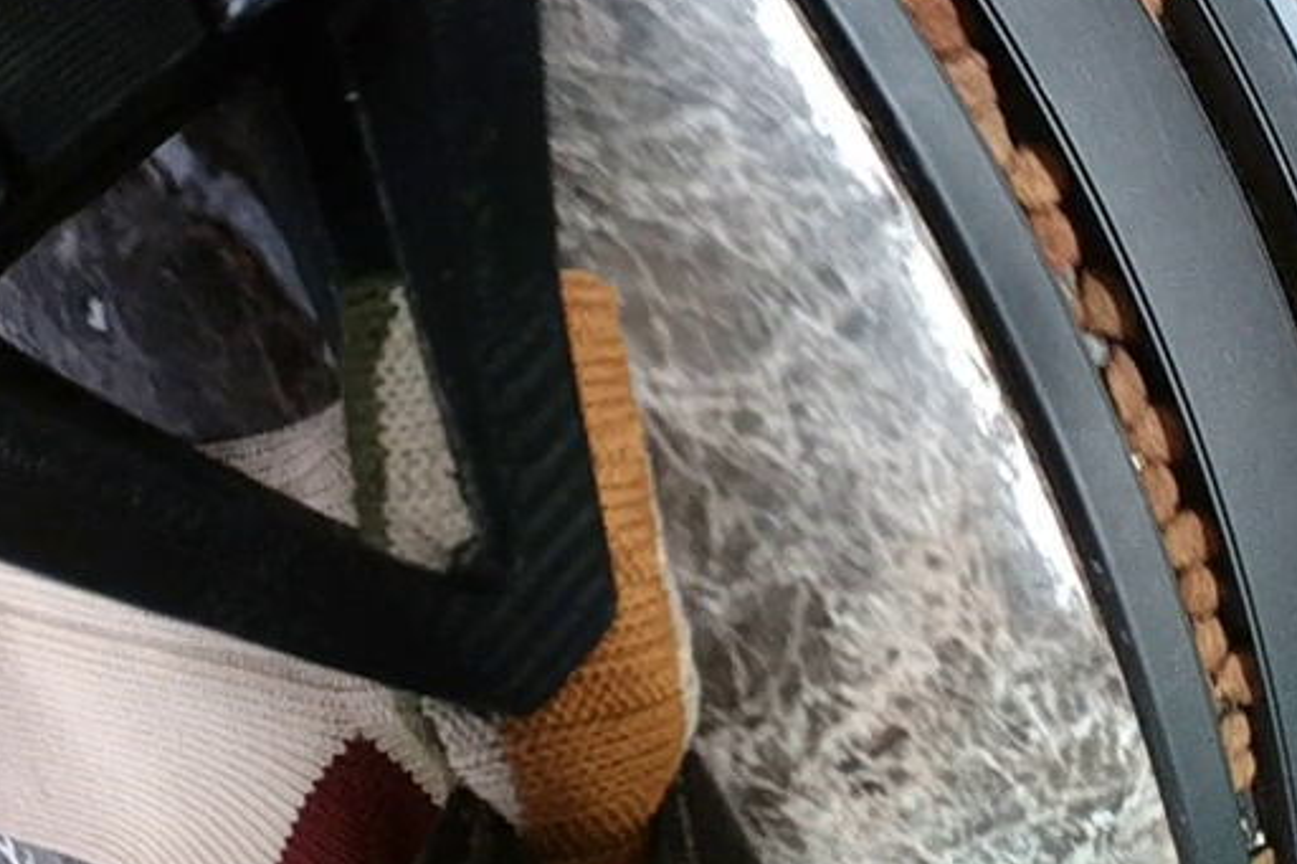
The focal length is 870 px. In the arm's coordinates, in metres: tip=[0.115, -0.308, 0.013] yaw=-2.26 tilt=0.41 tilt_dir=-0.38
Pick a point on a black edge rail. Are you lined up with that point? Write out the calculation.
Black edge rail: pixel (877, 49)
Spot straight below the gripper: (594, 763)
Gap right in the image ≈ 0.035 m
Gap up in the image ≈ 0.085 m
Image right, in the arm's axes = (cos(yaw), sin(yaw)) = (cos(-2.26), sin(-2.26)) = (-0.636, -0.772)
Image up, in the arm's axes = (-sin(yaw), cos(yaw)) = (0.772, -0.636)
Move = gap right · image right + gap up · image up = 0.035 · (-0.636, -0.772) + 0.085 · (0.772, -0.636) = (0.043, -0.081) m
Target = tip + move = (0.115, -0.308) + (0.043, -0.081) = (0.158, -0.389) m
Length of the move = √(0.043² + (-0.081)²) = 0.092 m
Lined up (within 0.02 m)? 0.092 ≥ 0.02, so no
